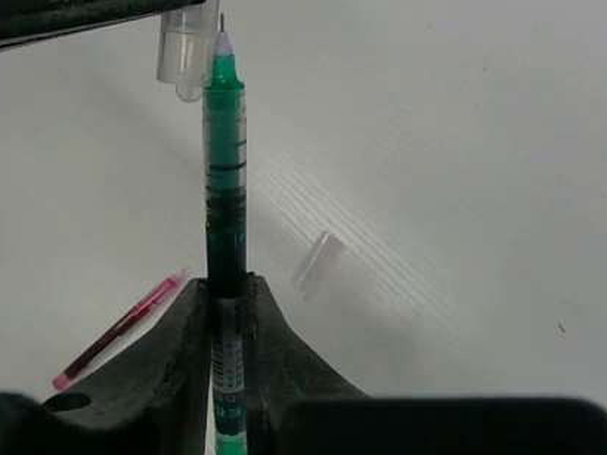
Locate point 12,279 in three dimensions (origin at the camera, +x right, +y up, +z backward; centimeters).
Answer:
(-22.2, -4.0, -42.7)

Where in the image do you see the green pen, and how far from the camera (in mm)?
[225,172], 131 mm

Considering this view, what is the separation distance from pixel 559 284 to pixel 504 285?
28mm

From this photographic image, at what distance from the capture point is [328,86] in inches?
15.95

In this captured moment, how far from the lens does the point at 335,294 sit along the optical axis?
36.1 centimetres

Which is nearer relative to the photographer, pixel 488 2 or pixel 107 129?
pixel 488 2

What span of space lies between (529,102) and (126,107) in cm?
28.8

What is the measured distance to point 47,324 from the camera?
40.7 centimetres

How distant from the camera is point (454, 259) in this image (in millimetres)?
349

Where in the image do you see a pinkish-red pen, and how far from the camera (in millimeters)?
[120,330], 390 millimeters

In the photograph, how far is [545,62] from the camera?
0.371 m

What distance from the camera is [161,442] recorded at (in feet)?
0.229

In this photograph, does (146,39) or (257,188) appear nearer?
(257,188)

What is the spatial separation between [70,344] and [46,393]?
0.120ft

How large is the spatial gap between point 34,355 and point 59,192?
0.124 metres

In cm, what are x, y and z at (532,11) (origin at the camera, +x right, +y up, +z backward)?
(14.6, 13.9, -38.3)

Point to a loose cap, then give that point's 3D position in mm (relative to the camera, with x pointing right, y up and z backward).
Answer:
[316, 259], at (7, -20, -370)

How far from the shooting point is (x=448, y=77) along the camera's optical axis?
0.384m

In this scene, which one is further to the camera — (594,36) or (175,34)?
(594,36)

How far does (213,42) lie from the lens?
0.112m
